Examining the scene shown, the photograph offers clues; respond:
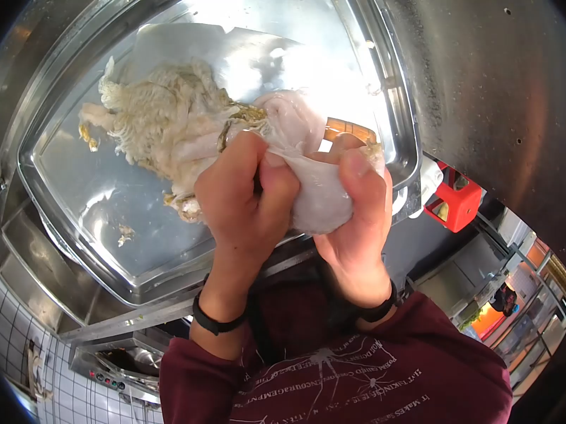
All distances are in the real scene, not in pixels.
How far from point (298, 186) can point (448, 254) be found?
2734 mm

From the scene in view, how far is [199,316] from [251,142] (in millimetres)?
211

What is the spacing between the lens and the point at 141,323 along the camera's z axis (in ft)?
1.410

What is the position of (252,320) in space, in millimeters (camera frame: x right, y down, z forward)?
(-59, 209, 378)

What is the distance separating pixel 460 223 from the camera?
1.106 metres

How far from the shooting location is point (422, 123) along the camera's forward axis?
0.903ft

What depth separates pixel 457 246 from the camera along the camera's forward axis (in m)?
1.981

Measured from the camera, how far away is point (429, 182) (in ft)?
3.150

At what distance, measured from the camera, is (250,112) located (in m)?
0.211

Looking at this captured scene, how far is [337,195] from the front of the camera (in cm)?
12.9

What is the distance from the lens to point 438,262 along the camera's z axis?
6.691 ft

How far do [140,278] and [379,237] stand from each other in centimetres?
40.3

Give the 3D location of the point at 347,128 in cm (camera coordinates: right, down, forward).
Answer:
(8.0, -10.4, 25.2)

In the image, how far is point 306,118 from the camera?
0.225 m

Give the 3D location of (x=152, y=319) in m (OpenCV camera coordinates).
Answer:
(-0.326, 0.270, 0.424)
